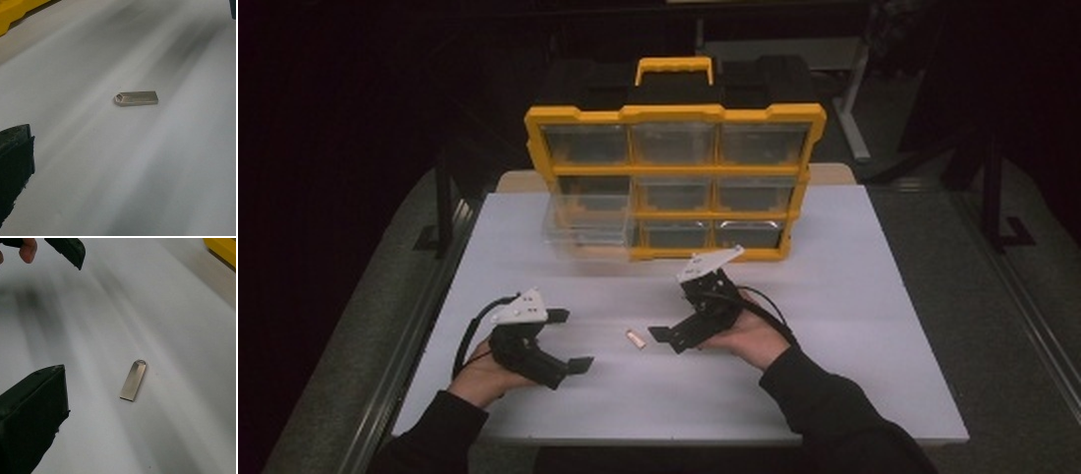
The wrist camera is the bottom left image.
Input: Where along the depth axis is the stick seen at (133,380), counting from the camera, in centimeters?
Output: The depth is 18.6 centimeters.
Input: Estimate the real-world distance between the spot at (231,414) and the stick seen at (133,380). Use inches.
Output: Looks like 3.3 inches.
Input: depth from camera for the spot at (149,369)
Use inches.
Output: Somewhere near 7.6 inches.
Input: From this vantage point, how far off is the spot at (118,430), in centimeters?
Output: 16.9 centimeters or so.
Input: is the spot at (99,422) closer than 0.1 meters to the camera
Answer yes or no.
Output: no
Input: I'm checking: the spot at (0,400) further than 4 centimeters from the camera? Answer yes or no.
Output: yes
